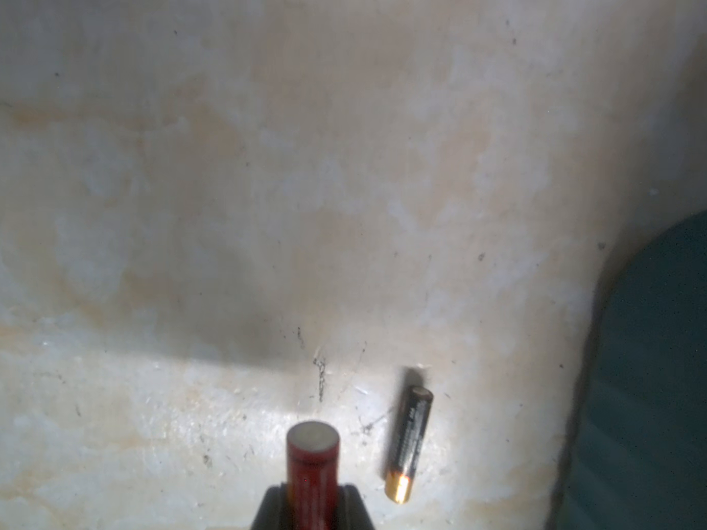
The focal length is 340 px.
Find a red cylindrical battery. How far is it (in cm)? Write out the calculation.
Position in the image: (313, 505)
Edges: (288, 497), (336, 497)
Span in the image = 336 - 288 = 48 px
True span ~ 1.2 cm
Depth = focal length * true span / span in the image = 340 * 1.2 / 48 = 8.5 cm
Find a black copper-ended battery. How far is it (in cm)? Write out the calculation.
Position in the image: (416, 407)
Edges: (393, 500), (420, 386)
Span in the image = sqrt((420 - 393)**2 + (500 - 386)**2) = 117 px
True span ~ 4.4 cm
Depth = focal length * true span / span in the image = 340 * 4.4 / 117 = 12.8 cm
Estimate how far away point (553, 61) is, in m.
0.110
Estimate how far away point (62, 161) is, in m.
0.111
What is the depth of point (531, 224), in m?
0.121
